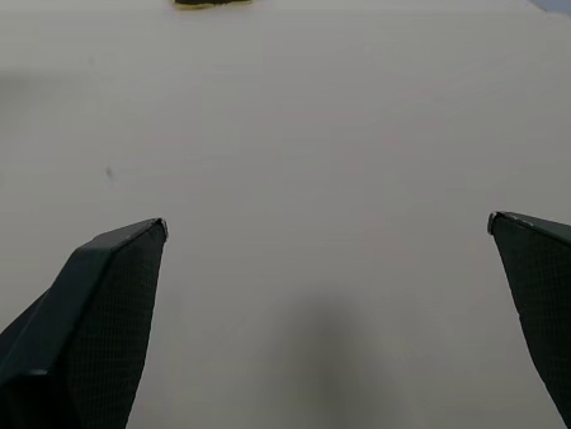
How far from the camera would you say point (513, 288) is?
9.9cm

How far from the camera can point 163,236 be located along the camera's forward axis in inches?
4.09

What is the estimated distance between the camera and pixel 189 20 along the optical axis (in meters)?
0.393

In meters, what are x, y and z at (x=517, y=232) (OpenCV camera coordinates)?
(0.044, 0.003, 0.095)

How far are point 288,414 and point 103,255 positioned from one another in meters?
0.078

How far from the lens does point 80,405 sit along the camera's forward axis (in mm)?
64

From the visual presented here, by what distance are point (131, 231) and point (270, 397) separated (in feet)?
0.222

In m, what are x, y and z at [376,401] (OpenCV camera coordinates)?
(0.024, 0.050, 0.136)

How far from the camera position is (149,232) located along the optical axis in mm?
93

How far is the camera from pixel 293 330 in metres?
0.151

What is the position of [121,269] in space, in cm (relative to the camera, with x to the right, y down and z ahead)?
(-2.6, 0.9, 7.8)

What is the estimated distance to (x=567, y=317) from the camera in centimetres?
7.9

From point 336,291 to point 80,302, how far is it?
10.6 centimetres

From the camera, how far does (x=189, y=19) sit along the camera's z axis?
0.396 metres

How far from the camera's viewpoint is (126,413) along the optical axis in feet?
0.264
